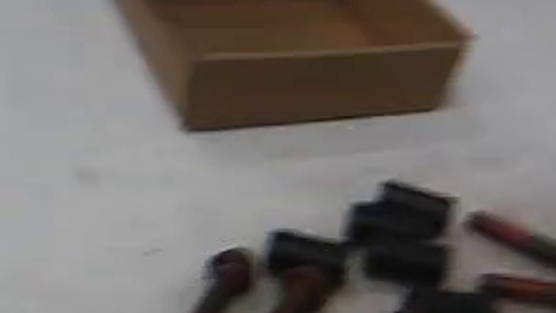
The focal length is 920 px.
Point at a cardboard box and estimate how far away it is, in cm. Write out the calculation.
Position in the image: (266, 25)
Edges: (131, 26), (459, 26)
Size in pixels = 459 - 131 = 328 px
Actual size ≈ 17.3 cm
Distance from the camera = focal length × actual size / size in pixels = 920 × 17.3 / 328 = 48.5 cm
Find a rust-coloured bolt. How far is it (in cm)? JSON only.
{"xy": [229, 270], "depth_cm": 33.9}
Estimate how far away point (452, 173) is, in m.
0.44
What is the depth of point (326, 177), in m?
0.42
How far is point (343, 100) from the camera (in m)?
0.45
